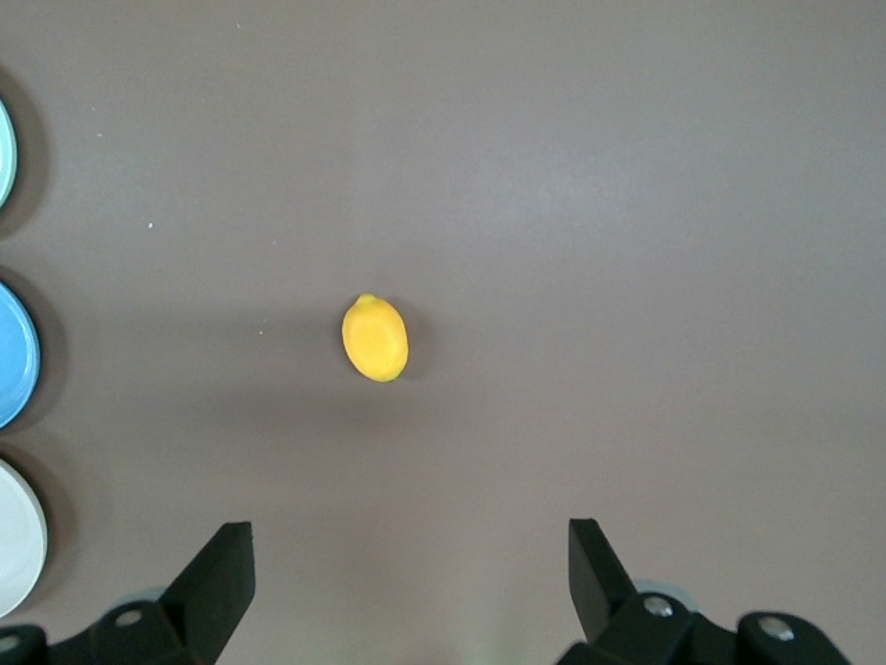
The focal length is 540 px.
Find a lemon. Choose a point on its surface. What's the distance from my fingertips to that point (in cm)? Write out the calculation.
Where the fingertips would meet: pixel (411, 529), depth ≈ 16.4 cm
Lemon: pixel (374, 329), depth ≈ 52.3 cm
Forward = object depth - fingertip depth = 52.3 - 16.4 = 35.9 cm
Right of the fingertips ≈ -5.9 cm
Down from the fingertips ≈ -6.5 cm
Total distance = sqrt(forward^2 + right^2 + down^2) = sqrt(35.9^2 + (-5.9)^2 + (-6.5)^2) = 37.0 cm
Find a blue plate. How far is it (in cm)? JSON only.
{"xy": [20, 347], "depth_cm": 57.1}
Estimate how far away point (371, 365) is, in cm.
53.3
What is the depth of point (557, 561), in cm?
61.8
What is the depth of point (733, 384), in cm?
57.9
